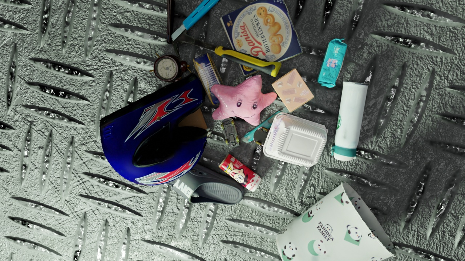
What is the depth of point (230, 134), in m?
0.997
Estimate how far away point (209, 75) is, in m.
0.950
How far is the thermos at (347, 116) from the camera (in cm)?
94.6
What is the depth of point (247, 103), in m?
0.892
